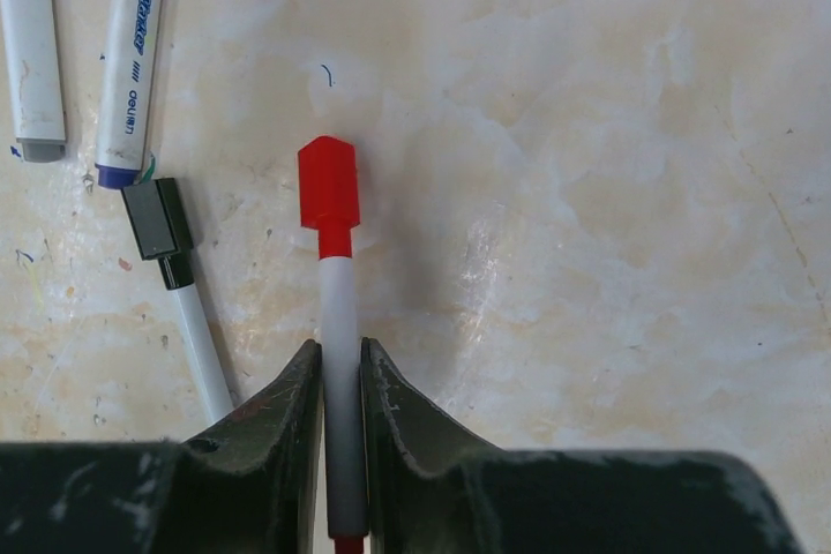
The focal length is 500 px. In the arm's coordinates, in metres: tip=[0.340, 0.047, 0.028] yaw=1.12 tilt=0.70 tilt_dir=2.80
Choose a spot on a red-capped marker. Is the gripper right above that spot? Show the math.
Red-capped marker: at (337, 296)
Where the gripper would land: (346, 336)
Offset right in the image: about 0.001 m
Offset up in the image: about 0.019 m
Image right, in the arm's axes = (cos(yaw), sin(yaw)) = (cos(1.12), sin(1.12)) = (0.436, 0.900)
Image up, in the arm's axes = (-sin(yaw), cos(yaw)) = (-0.900, 0.436)
Move = offset right * image right + offset up * image up = 0.001 * (0.436, 0.900) + 0.019 * (-0.900, 0.436) = (-0.017, 0.009) m
Goal = tip + move = (0.340, 0.047) + (-0.017, 0.009) = (0.323, 0.056) m
Distance to move = sqrt((-0.017)^2 + 0.009^2) = 0.019 m
Lined up (within 0.02 m)? 0.019 < 0.02, so yes
